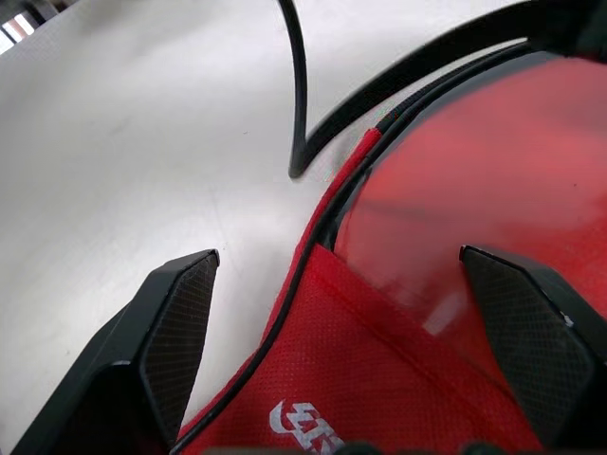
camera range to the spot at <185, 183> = 181 mm
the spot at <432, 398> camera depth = 93 mm
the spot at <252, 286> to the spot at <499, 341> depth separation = 46 mm
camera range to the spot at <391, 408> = 94 mm
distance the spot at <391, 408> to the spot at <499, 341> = 31 mm
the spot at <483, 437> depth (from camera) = 82 mm
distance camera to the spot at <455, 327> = 101 mm
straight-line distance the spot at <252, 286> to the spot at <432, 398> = 66 mm
